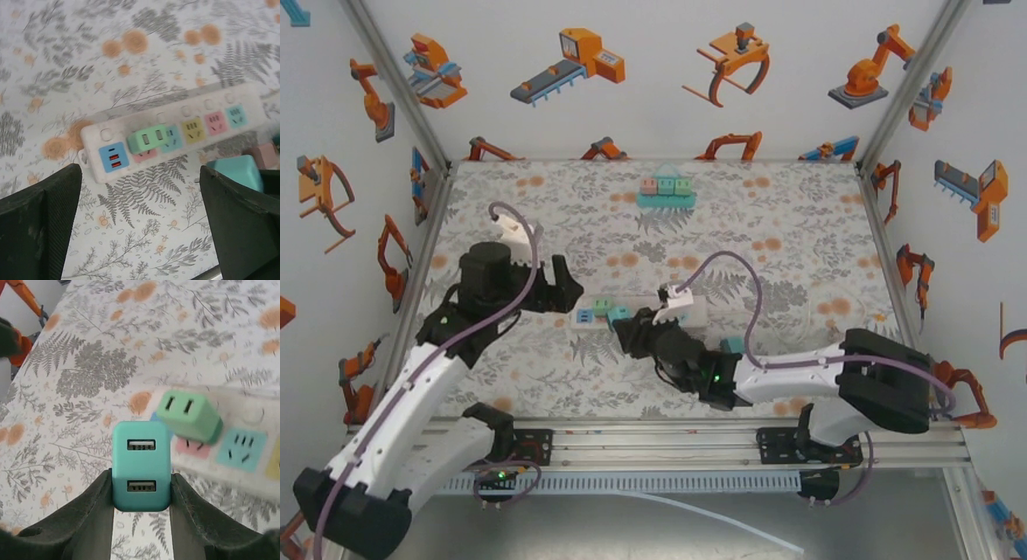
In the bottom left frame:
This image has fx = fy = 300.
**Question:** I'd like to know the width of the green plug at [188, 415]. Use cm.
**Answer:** 5.6 centimetres.

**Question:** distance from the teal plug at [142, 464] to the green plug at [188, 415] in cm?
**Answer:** 11.0 centimetres.

